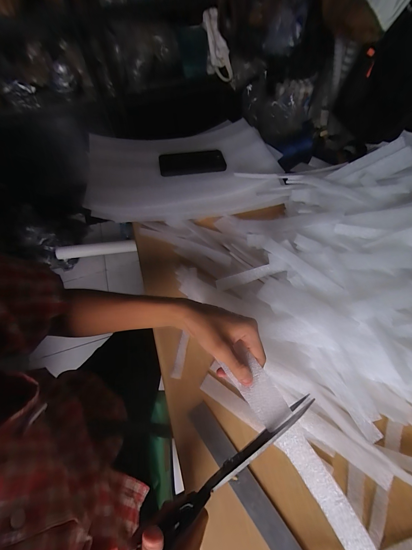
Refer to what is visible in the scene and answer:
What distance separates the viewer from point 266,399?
0.909 feet

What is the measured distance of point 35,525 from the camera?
0.689 ft

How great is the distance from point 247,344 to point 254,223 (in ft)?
0.894

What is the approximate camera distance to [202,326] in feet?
0.957

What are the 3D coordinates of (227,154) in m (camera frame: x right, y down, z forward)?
(0.055, -0.303, 0.617)

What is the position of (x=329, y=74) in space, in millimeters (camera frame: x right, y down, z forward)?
(523, -845, 1038)

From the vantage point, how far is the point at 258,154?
56.5cm

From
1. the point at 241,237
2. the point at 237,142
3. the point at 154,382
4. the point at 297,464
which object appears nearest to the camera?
the point at 297,464

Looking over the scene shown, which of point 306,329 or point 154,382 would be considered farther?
point 154,382

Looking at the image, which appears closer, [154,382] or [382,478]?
[382,478]

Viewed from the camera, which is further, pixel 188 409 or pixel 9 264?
pixel 188 409

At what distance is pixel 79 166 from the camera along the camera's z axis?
132.6 cm

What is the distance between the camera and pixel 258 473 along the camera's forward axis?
0.308 m

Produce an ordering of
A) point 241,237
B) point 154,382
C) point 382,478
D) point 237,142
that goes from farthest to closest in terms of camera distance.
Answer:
1. point 237,142
2. point 154,382
3. point 241,237
4. point 382,478

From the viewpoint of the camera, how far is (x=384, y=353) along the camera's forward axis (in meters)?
0.315

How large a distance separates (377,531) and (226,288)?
1.121 feet

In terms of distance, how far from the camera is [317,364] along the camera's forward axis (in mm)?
328

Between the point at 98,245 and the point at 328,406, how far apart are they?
1.333m

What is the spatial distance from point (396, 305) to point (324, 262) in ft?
0.348

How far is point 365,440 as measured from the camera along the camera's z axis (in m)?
0.302

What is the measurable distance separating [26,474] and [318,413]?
32.6 cm

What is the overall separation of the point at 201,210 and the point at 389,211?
1.095ft

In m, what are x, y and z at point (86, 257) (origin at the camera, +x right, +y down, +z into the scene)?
(-0.670, -0.099, 1.376)
